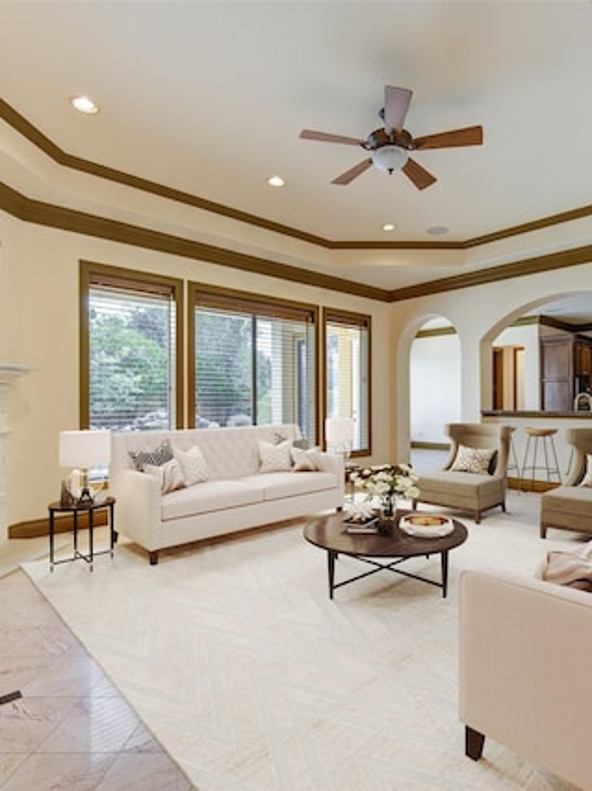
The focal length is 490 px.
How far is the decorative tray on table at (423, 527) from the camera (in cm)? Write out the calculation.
Edges: (398, 523), (454, 528)
Actual size ≈ 37.4 cm
Apparent size = sqrt((454 - 398)^2 + (528 - 523)^2) = 56 px
Depth = focal length * actual size / apparent size = 490 * 37.4 / 56 = 327.2 cm
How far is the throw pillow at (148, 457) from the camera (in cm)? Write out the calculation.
Edges: (131, 462), (172, 450)
Actual size ≈ 36.1 cm
Apparent size = sqrt((172 - 131)^2 + (462 - 450)^2) = 43 px
Depth = focal length * actual size / apparent size = 490 * 36.1 / 43 = 411.4 cm
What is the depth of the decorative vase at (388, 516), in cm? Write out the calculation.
Edges: (387, 492), (386, 536)
Actual size ≈ 30.5 cm
Apparent size = sqrt((387 - 386)^2 + (536 - 492)^2) = 44 px
Depth = focal length * actual size / apparent size = 490 * 30.5 / 44 = 339.7 cm
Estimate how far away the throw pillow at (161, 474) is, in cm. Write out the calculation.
Edges: (144, 473), (180, 465)
Actual size ≈ 30.9 cm
Apparent size = sqrt((180 - 144)^2 + (473 - 465)^2) = 37 px
Depth = focal length * actual size / apparent size = 490 * 30.9 / 37 = 409.2 cm
